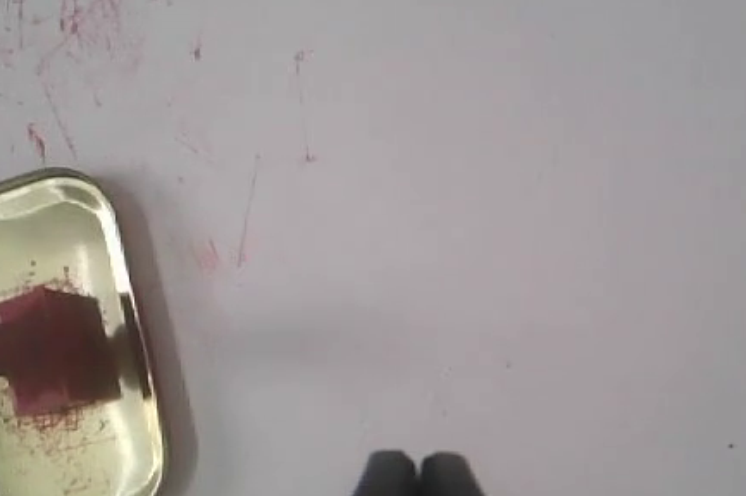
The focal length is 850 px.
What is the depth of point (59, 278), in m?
0.313
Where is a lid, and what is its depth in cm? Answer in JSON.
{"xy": [47, 493], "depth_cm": 30.6}
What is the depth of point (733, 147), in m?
0.272
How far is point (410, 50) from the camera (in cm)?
29.7
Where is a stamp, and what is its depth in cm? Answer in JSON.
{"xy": [30, 345], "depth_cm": 28.7}
